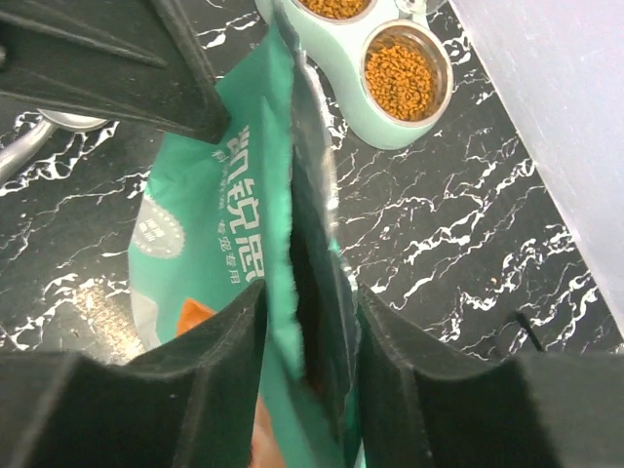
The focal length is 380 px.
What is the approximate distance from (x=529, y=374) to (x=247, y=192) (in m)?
0.129

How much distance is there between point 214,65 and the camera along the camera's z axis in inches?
17.82

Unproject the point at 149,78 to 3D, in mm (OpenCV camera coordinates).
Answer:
(-56, -55, 130)

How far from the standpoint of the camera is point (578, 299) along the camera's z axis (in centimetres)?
64.2

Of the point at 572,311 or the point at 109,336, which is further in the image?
the point at 572,311

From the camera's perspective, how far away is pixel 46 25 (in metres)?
0.105

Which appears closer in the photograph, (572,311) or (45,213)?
(45,213)

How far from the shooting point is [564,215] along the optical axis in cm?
63.1

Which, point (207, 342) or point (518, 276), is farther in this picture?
point (518, 276)

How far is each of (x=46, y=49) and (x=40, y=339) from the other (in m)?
0.382

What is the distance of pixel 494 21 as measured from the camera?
53.4 cm

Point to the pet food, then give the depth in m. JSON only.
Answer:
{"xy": [400, 79], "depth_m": 0.495}

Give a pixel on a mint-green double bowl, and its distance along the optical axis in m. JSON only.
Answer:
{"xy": [390, 132], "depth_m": 0.485}

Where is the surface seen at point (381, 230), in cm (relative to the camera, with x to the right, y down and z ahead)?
(9.4, -1.0, 52.2)

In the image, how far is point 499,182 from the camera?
1.932 feet

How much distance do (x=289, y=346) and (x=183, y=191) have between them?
10.5cm

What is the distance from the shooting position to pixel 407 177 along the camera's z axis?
535mm

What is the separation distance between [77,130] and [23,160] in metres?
0.058

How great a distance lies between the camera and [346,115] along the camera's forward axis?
0.500 m
